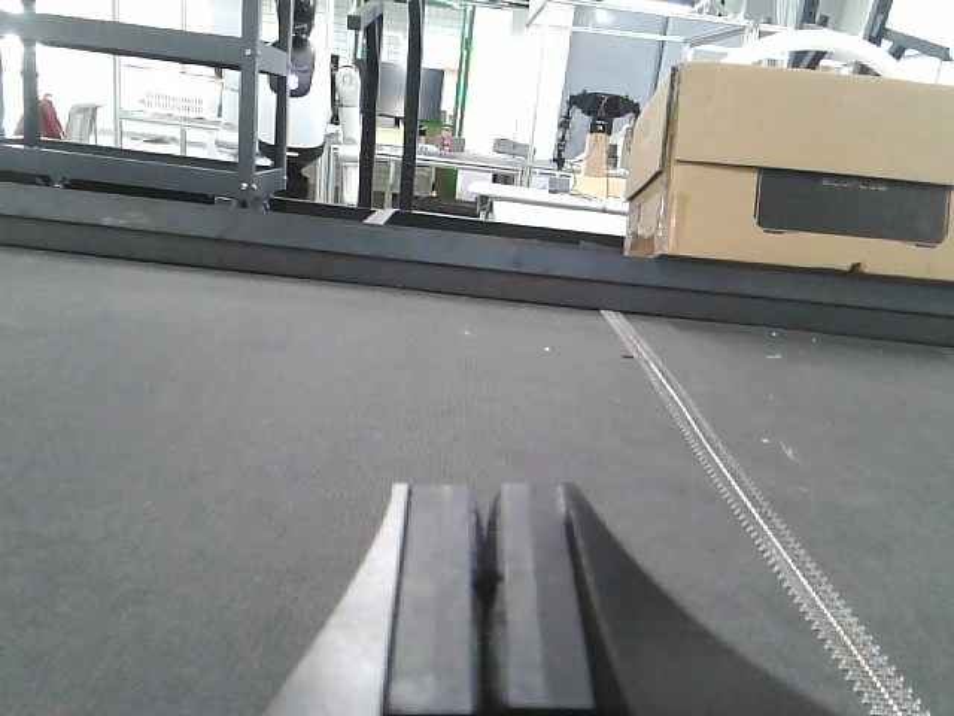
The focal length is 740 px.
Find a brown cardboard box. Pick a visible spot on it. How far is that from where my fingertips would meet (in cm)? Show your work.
Where the fingertips would meet: pixel (476, 518), depth ~ 12.0 cm
Brown cardboard box: pixel (763, 164), depth ~ 90.9 cm
Ahead = object depth - fingertip depth = 90.9 - 12.0 = 78.9 cm
Right of the fingertips ~ 35.2 cm
Down from the fingertips ~ -23.7 cm
Straight-line distance = sqrt(ahead**2 + right**2 + down**2) = sqrt(78.9**2 + 35.2**2 + (-23.7)**2) = 89.6 cm
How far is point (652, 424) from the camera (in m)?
0.605
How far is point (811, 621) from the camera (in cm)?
37.3
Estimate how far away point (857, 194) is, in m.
0.909
